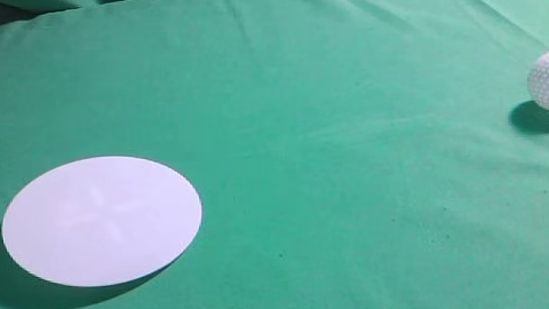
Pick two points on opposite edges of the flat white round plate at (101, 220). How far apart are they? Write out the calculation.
Physical span ≈ 11.9 cm
Opposite edges: (2, 222), (200, 222)
Span in the image = 200 - 2 = 198 px
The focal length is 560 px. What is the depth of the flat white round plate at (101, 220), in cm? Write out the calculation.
Depth = focal length × physical span / span in the image = 560 × 11.9 / 198 = 33.7 cm
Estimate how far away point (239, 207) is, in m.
0.348
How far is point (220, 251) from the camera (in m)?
0.320
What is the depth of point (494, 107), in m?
0.398
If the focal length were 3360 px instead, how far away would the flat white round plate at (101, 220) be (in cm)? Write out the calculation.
Depth = focal length × physical span / span in the image = 3360 × 11.9 / 198 = 201.9 cm
